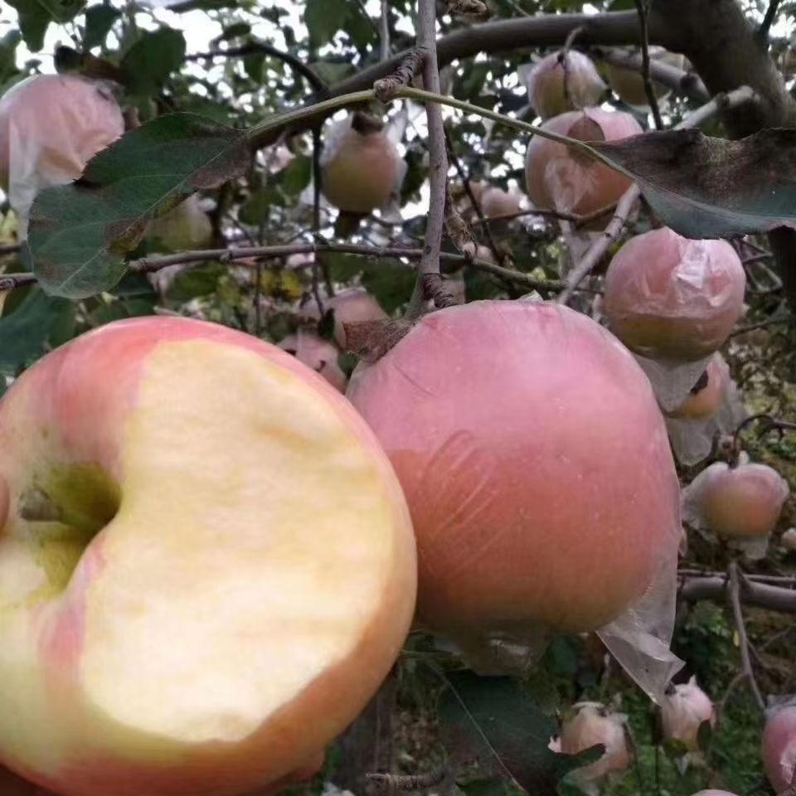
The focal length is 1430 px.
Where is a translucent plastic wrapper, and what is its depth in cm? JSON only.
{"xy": [531, 483], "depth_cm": 37.0}
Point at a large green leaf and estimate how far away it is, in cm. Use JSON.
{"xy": [126, 200], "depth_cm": 41.0}
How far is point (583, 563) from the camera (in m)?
0.373
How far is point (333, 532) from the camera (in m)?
0.323
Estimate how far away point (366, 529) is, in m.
0.325
